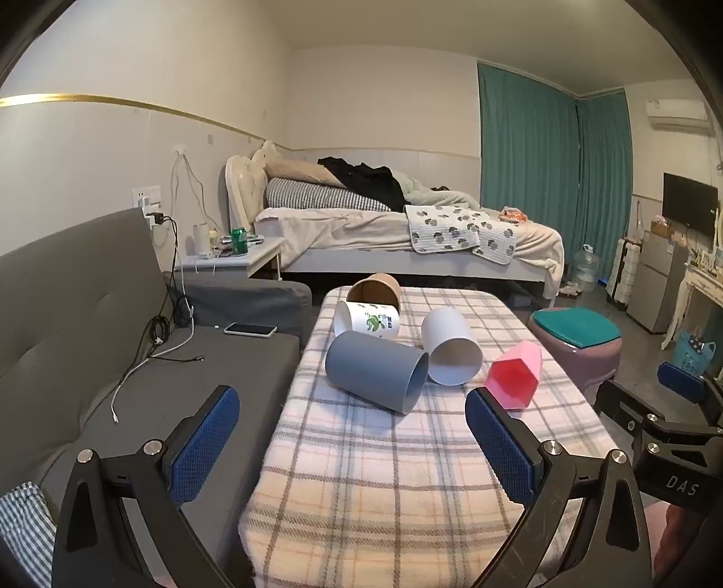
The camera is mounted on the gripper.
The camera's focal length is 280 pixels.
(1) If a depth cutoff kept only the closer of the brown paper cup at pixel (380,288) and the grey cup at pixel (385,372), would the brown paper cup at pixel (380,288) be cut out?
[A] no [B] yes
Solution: [B] yes
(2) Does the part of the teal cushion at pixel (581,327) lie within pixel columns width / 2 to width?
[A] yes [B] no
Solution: [A] yes
